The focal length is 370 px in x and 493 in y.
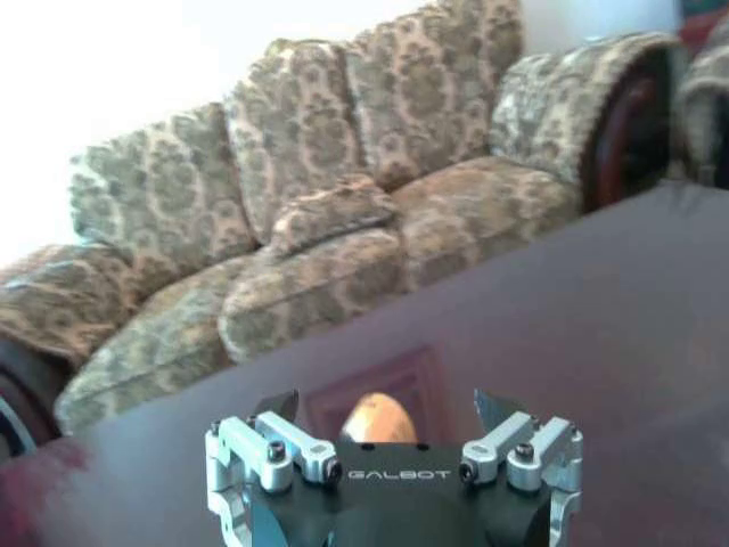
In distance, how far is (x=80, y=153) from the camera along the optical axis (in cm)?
154.3

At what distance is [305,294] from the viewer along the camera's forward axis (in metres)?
1.052

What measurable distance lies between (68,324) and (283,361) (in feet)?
3.302

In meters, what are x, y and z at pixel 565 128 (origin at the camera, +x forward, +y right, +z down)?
(1.089, 0.589, -0.334)

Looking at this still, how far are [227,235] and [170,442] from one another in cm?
108.8

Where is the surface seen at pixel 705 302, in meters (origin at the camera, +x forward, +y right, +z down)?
(0.451, 0.417, 0.023)

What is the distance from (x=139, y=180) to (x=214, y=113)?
38.3cm

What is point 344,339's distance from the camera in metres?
0.673

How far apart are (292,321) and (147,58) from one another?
1.363 m

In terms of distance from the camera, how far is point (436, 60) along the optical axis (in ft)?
5.004

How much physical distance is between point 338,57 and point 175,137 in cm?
73.4

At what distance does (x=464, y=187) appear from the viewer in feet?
4.152

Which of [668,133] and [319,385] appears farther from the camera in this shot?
[668,133]

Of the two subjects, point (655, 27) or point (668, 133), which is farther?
point (655, 27)

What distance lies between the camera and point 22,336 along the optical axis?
1.102m

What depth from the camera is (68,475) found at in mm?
628

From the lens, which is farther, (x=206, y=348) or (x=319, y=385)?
(x=206, y=348)

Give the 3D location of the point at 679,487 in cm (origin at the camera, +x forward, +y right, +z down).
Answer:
(30.6, 26.1, 13.1)

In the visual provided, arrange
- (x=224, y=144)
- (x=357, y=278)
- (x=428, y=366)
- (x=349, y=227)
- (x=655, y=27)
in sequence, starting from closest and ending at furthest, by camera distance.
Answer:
(x=428, y=366) < (x=357, y=278) < (x=349, y=227) < (x=224, y=144) < (x=655, y=27)

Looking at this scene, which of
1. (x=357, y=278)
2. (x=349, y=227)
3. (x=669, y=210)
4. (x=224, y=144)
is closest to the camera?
(x=669, y=210)

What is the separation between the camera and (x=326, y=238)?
122.0 cm

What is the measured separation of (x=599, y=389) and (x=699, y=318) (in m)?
0.152

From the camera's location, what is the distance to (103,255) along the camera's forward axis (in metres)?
1.537
